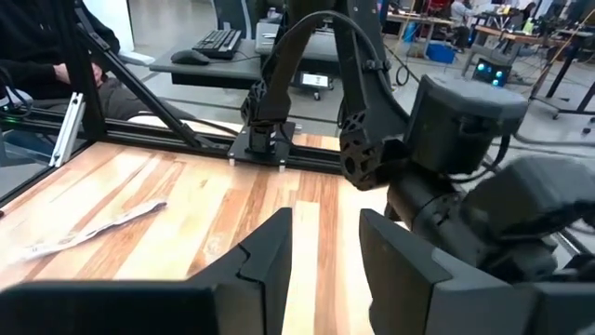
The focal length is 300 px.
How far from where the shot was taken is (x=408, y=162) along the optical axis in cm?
26.5

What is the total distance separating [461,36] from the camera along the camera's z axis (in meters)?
5.026

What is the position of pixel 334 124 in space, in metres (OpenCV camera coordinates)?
(0.347, -0.418, 2.886)

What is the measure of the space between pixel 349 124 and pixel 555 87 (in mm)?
5204

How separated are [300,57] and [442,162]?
32.2 centimetres

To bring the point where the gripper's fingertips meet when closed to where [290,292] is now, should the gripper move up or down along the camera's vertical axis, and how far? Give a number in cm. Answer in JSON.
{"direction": "down", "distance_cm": 14.5}

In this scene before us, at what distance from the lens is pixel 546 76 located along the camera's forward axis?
4.268 m

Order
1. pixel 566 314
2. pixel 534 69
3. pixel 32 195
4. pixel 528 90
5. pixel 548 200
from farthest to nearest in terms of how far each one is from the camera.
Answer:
1. pixel 534 69
2. pixel 528 90
3. pixel 32 195
4. pixel 548 200
5. pixel 566 314

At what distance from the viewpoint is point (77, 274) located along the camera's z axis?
15.06 inches

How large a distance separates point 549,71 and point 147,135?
547.8 cm

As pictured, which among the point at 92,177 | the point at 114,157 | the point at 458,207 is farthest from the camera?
the point at 114,157

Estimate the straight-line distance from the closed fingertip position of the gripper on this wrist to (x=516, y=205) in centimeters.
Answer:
13.3

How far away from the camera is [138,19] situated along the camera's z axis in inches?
178.02

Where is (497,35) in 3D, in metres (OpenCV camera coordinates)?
(2.872, -1.897, 4.296)

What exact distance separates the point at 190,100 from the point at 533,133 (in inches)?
143.79

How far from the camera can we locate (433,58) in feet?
18.003

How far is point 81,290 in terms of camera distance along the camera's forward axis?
1.38 inches

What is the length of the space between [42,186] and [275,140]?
1.409 ft

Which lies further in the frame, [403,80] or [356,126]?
[403,80]

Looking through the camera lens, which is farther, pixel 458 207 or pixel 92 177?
pixel 92 177

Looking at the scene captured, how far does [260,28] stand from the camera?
4.174 feet

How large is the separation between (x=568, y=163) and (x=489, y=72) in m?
4.887

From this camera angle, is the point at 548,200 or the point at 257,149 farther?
the point at 257,149

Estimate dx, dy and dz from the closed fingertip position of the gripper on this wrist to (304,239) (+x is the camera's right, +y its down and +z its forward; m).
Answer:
(0.000, 0.095, 0.371)

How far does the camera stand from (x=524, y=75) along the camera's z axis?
14.918 ft

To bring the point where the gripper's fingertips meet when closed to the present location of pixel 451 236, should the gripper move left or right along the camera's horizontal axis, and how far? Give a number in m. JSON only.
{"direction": "right", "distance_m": 0.094}

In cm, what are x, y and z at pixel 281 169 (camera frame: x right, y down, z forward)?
(-3.5, 0.4, 63.2)
